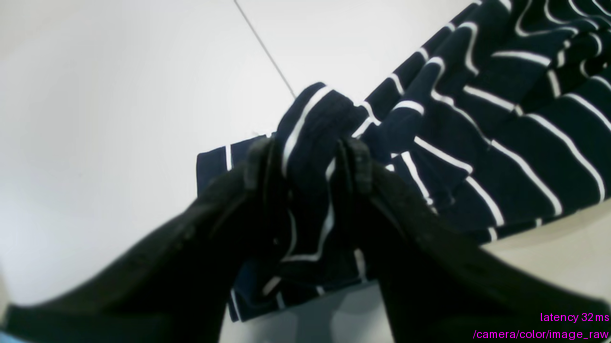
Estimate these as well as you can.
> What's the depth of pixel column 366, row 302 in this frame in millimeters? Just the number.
163
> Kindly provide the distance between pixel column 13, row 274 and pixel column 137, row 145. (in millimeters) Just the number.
134
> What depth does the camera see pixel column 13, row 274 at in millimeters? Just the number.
187
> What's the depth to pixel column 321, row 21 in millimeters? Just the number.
186
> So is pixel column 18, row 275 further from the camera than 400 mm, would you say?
No
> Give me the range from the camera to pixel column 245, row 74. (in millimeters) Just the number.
187
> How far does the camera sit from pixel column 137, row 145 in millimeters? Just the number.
189
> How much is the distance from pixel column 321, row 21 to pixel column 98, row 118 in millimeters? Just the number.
182
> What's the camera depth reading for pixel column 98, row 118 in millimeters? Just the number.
194
